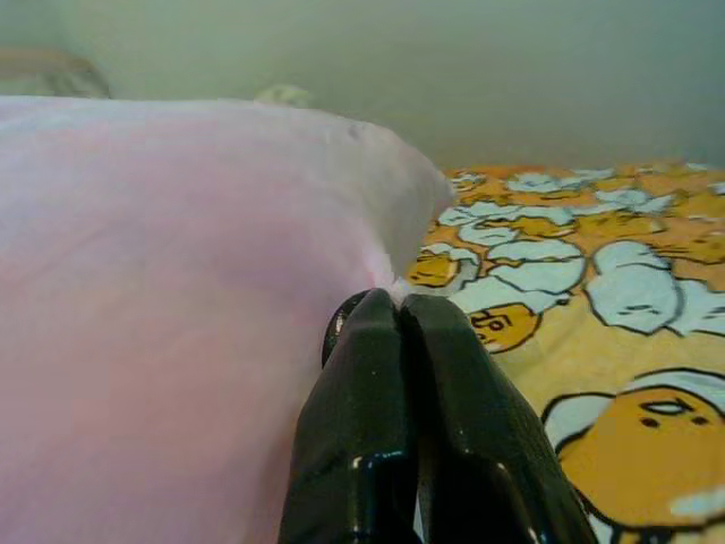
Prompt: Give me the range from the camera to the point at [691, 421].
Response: 34.9 centimetres

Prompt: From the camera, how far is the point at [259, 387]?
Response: 8.9 centimetres

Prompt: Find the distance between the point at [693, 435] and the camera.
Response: 33.6 centimetres

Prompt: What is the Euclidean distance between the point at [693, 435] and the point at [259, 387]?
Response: 37.1 centimetres

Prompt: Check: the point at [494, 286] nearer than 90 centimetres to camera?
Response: yes

